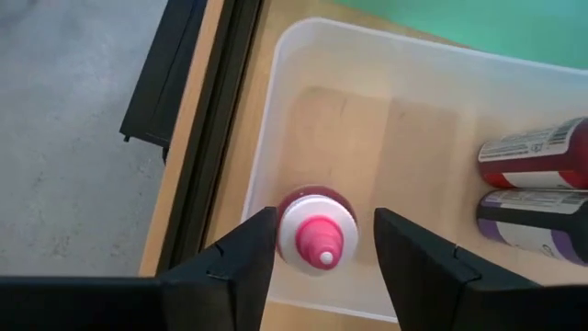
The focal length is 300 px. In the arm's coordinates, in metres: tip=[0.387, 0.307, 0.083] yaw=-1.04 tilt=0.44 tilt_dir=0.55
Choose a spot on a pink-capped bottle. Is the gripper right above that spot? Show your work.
Pink-capped bottle: at (317, 232)
Where the gripper would land: (324, 220)
Error right in the picture ~ -0.004 m
Error up in the picture ~ -0.002 m
Picture right, in the arm's axes = (cos(yaw), sin(yaw)) = (cos(-1.04), sin(-1.04)) = (0.506, -0.862)
Picture up, in the arm's axes = (-sin(yaw), cos(yaw)) = (0.862, 0.506)
Move = error right * picture right + error up * picture up = -0.004 * (0.506, -0.862) + (-0.002) * (0.862, 0.506) = (-0.004, 0.002) m
Goal = tip + move = (0.387, 0.307) + (-0.004, 0.002) = (0.383, 0.309) m
Length of the move = sqrt((-0.004)**2 + 0.002**2) = 0.004 m
Lined up (within 0.02 m)? 0.004 < 0.02, so yes
